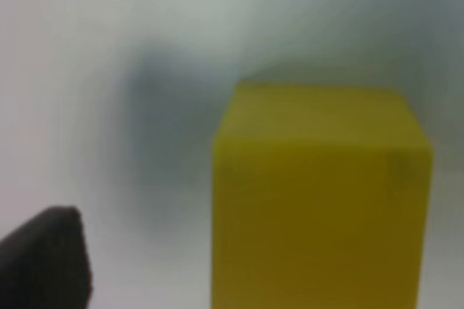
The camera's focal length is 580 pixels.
In the wrist camera view, aligning the jaws with the yellow block takes a move of 0.0 cm to the right and 1.8 cm up.
